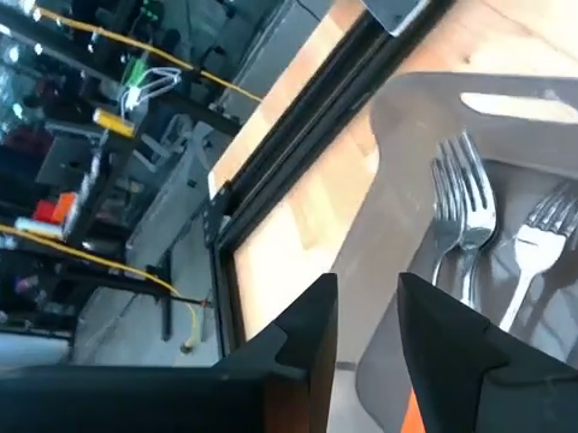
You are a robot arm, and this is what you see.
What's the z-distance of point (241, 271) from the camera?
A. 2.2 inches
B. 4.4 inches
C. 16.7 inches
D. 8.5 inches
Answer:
C
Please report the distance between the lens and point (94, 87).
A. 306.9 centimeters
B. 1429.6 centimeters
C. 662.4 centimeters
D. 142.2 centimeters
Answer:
A
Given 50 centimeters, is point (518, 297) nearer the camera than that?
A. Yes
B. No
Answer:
A
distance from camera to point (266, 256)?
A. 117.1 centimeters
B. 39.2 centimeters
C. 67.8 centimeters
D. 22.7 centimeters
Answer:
B
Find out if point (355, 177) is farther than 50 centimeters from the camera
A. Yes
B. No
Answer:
B
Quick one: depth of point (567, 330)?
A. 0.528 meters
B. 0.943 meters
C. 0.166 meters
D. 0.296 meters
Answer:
C
